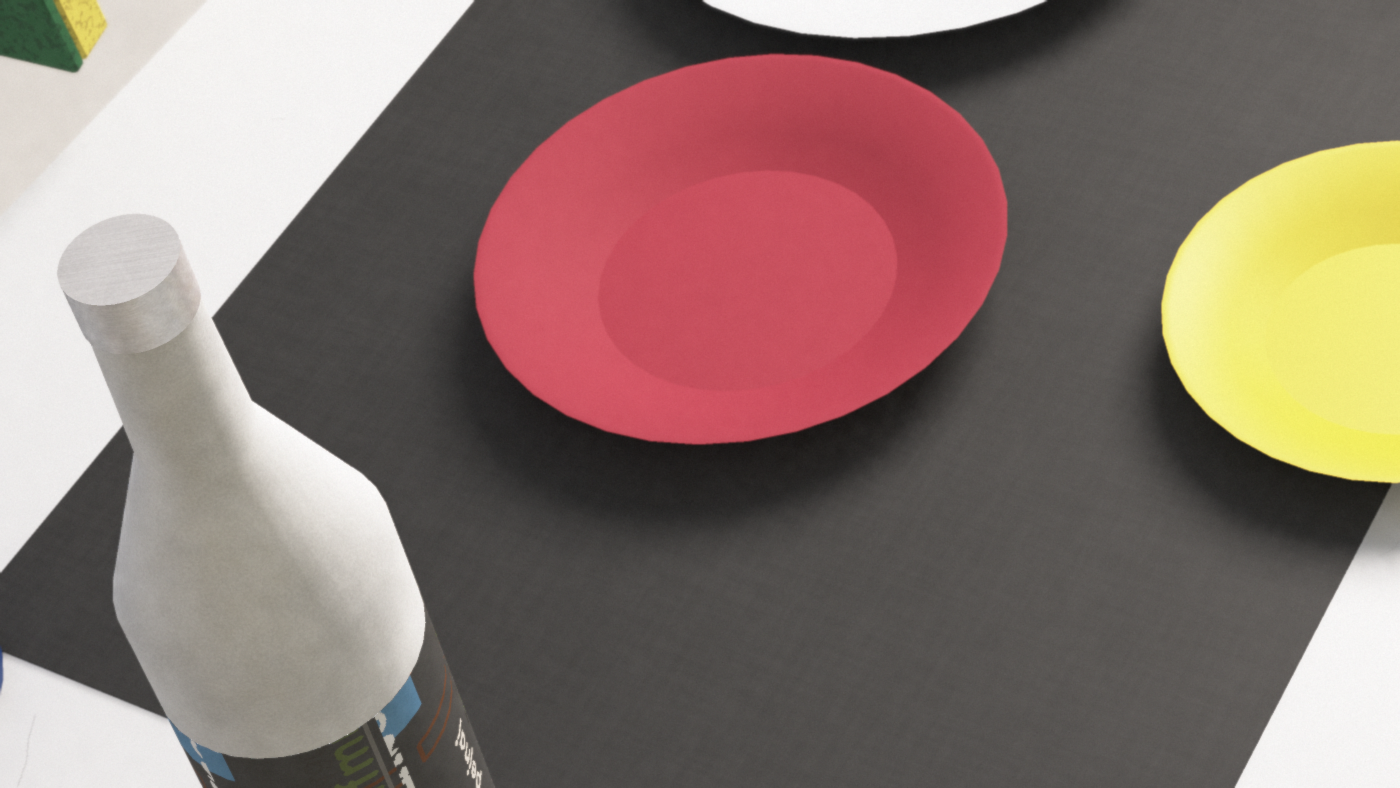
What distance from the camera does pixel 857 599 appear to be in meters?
1.01

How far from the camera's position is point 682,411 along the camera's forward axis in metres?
1.06

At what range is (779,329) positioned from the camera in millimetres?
1086

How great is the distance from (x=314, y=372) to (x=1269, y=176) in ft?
1.14

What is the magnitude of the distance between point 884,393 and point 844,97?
0.15 m

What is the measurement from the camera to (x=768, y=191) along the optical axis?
3.719 ft

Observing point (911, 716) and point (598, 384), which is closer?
point (911, 716)

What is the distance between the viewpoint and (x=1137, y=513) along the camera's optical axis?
101.0 cm

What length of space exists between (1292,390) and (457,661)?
0.29 meters

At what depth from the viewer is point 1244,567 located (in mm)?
988

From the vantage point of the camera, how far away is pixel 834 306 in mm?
1089

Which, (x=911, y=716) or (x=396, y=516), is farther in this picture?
(x=396, y=516)

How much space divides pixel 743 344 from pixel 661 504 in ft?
0.24

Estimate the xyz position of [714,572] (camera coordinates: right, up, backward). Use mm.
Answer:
(5, -59, -1023)

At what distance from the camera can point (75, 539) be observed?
108.2cm

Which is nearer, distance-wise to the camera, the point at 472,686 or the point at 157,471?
the point at 157,471

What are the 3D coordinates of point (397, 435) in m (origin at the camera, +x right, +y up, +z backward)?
(-0.107, -0.015, -1.089)
